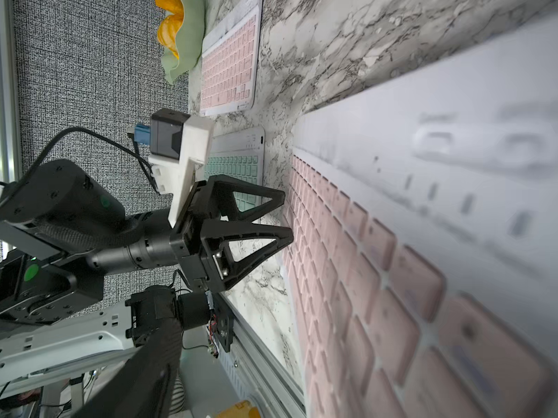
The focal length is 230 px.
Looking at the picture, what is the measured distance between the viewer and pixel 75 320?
34.0 cm

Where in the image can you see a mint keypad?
[237, 170]

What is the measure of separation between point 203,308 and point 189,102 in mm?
493

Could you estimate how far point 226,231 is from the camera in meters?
0.186

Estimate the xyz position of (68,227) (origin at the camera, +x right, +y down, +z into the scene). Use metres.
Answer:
(-0.157, 0.013, 0.163)

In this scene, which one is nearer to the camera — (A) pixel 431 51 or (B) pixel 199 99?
(A) pixel 431 51

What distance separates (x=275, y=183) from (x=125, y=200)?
0.571 m

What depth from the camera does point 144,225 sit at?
20.9cm

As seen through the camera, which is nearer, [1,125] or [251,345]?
[251,345]

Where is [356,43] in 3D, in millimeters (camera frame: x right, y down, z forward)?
(62, -126, 192)

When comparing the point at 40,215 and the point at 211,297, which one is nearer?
the point at 40,215

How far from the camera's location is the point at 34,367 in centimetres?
30.9

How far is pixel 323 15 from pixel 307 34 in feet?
0.076

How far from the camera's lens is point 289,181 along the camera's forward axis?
10.52 inches

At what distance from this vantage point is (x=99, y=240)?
18.4 cm

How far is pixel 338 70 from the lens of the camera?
207 mm

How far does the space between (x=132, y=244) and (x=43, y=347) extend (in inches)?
10.61

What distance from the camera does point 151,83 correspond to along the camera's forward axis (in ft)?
2.123
